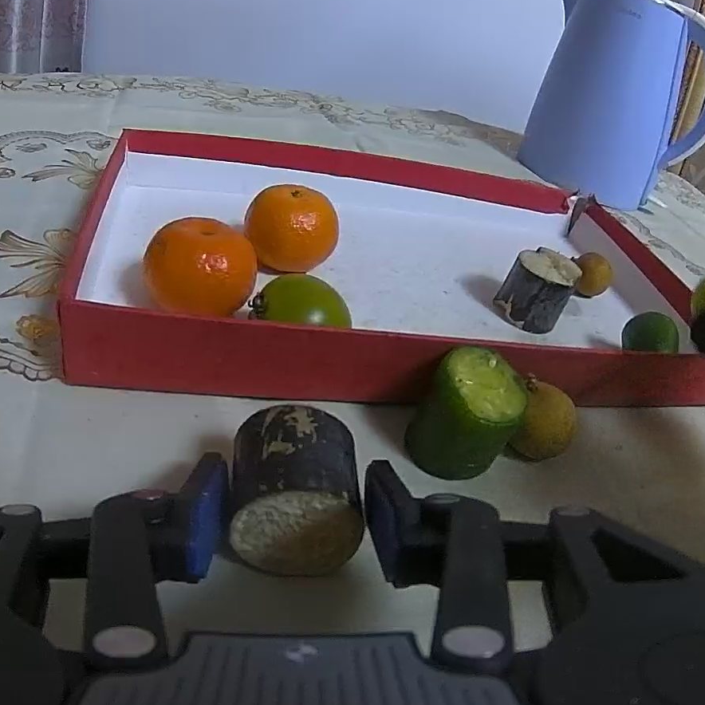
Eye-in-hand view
If the red box near (238,357) gets towed away from the middle of the image, which side goes first, right or left?
a: right
b: left
b
Of left or right, which half of the picture lacks the part of the red box near (238,357)?
a: left
b: right
b
